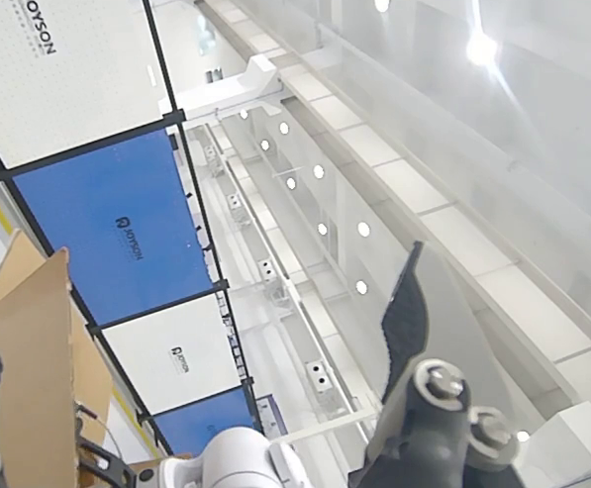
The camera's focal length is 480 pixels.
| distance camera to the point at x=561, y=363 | 8.41 m |
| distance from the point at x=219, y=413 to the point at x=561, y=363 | 6.03 m |
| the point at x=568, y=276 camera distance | 9.52 m |
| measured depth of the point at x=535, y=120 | 9.21 m |
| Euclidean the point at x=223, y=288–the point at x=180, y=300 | 0.34 m |
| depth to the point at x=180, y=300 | 3.58 m |
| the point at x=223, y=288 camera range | 3.64 m |
